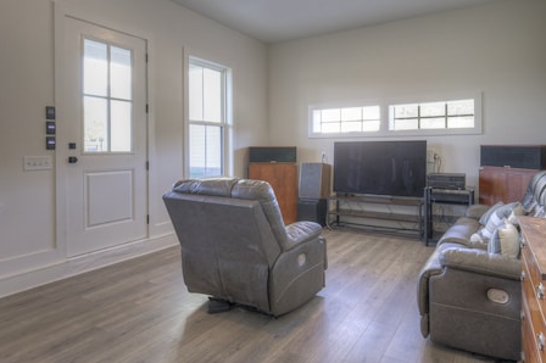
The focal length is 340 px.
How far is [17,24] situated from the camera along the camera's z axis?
2922mm

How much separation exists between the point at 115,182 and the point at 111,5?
1.87m

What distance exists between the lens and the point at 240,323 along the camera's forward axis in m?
2.42

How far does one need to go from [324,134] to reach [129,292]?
356 centimetres

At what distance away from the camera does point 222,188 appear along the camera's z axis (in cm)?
228

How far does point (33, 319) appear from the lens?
102 inches

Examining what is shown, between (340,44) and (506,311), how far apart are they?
442 cm

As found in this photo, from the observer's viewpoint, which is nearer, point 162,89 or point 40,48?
point 40,48

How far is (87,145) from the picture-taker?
3502 millimetres

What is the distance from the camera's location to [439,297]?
6.36ft

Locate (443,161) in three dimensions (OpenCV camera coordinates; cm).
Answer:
(233, -28, 443)

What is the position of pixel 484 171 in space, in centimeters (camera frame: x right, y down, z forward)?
(254, -13, 387)

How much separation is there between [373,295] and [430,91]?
307 centimetres

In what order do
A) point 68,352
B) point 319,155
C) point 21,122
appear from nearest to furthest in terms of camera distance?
point 68,352, point 21,122, point 319,155

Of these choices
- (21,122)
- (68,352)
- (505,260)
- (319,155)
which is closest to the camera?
(505,260)

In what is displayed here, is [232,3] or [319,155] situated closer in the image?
[232,3]

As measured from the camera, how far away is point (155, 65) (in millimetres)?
4044

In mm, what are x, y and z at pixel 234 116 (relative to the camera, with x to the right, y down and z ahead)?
(-582, -1038, 5280)

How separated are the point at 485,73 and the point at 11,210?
5.30 meters

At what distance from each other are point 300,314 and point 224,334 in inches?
21.4

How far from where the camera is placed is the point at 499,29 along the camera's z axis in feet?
12.8

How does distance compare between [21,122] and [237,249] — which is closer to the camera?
[237,249]

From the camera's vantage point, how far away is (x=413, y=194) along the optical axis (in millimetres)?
4366
